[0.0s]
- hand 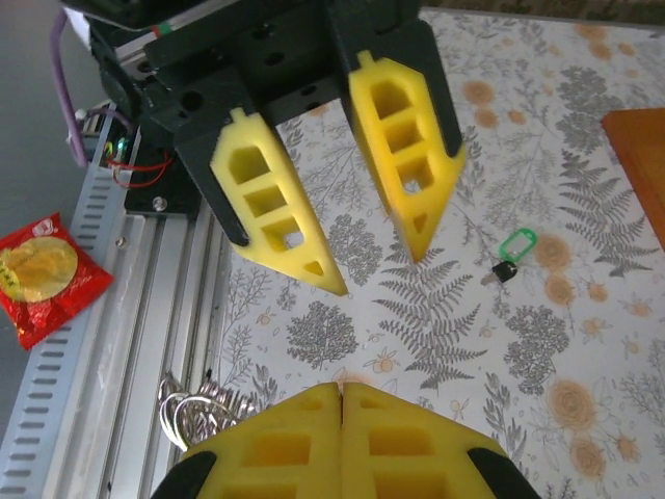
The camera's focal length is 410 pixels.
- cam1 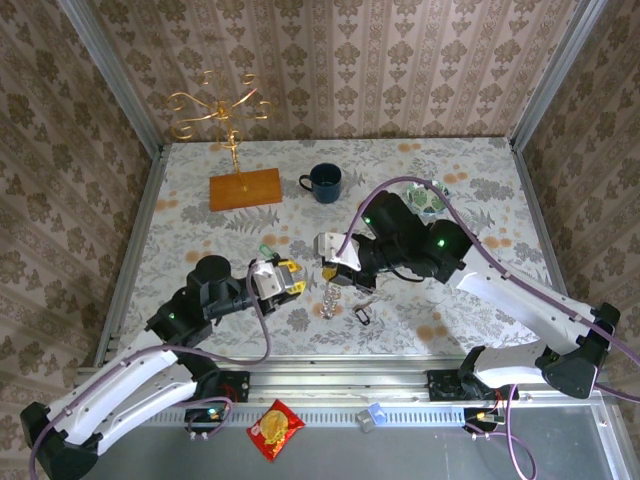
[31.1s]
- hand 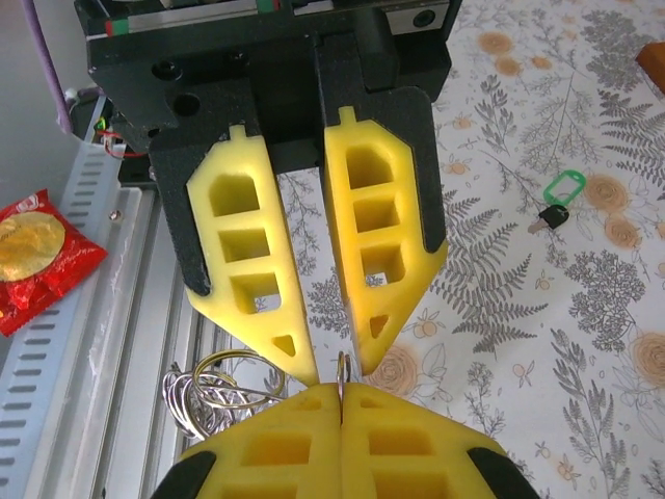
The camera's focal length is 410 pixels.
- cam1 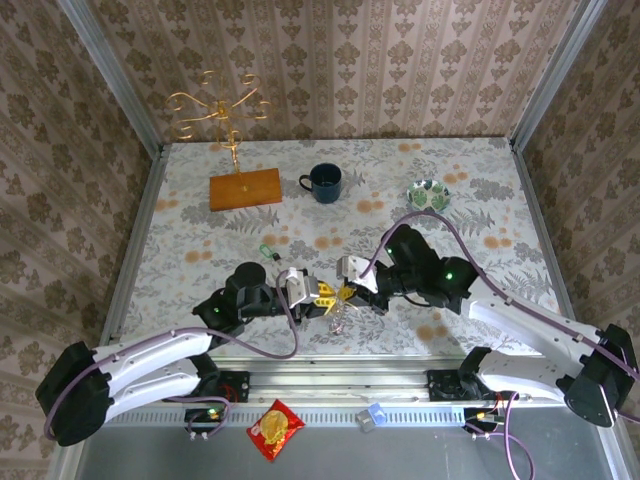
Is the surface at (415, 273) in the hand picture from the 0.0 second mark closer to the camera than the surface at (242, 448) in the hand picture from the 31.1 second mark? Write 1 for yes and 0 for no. 0
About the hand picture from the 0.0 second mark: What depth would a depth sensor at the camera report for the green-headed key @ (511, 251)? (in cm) 40.6 centimeters
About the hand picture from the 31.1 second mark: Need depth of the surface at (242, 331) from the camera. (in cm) 9.7 centimeters
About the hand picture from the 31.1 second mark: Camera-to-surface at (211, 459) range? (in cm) 6.1 centimeters
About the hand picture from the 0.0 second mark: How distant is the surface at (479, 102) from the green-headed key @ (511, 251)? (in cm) 19.8 centimeters
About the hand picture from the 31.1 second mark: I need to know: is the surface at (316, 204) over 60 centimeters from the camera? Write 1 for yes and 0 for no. 0
